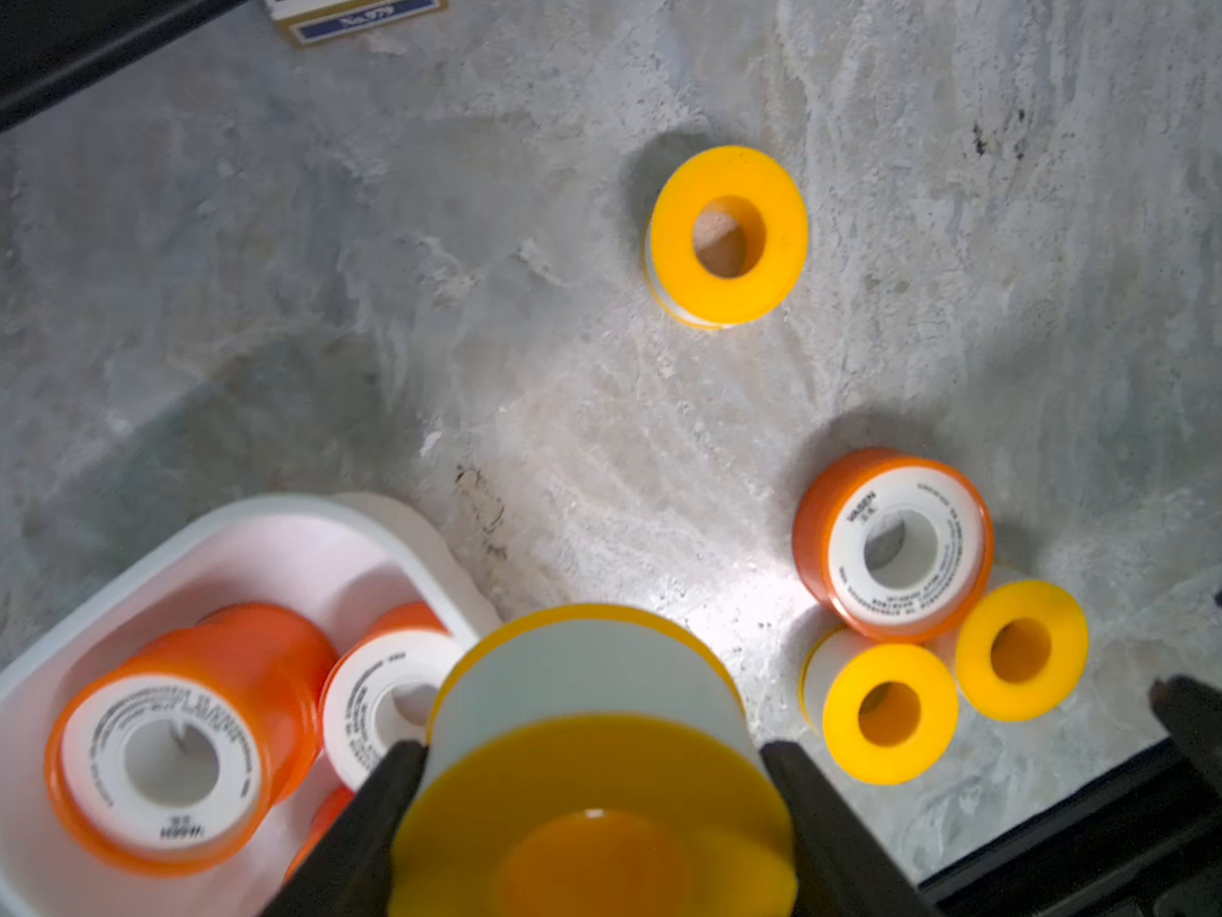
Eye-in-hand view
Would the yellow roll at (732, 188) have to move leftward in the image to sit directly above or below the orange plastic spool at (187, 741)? yes
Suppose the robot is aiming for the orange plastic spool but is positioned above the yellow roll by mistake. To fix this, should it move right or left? left
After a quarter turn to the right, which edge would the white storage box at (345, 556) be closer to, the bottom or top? top
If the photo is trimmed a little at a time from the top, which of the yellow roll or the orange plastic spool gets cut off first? the yellow roll
